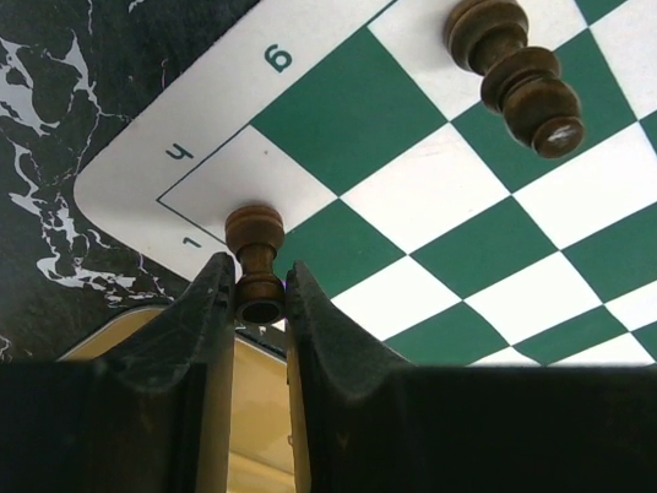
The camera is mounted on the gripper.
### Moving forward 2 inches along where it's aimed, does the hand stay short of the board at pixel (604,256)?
No.

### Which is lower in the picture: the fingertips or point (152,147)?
The fingertips.

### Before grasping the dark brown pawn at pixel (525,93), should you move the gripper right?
Yes.

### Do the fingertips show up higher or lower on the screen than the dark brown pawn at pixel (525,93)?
Lower.

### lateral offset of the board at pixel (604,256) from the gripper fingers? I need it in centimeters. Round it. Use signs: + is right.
+12

